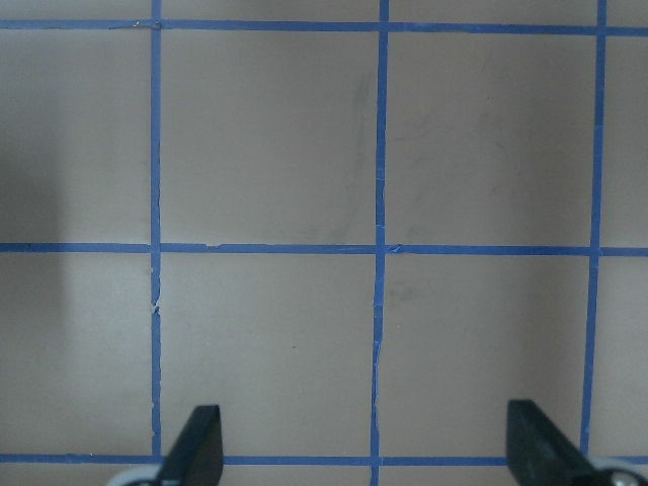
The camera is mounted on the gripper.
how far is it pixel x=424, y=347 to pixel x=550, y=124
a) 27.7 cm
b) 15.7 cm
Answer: a
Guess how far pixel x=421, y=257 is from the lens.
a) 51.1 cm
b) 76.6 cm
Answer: a
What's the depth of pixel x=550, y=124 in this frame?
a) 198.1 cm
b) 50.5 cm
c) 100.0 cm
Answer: b
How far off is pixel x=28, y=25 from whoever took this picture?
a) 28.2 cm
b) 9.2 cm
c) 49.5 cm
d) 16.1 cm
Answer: c
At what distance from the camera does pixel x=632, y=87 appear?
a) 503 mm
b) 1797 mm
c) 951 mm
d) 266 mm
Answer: a
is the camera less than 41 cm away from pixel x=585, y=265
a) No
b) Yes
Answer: a
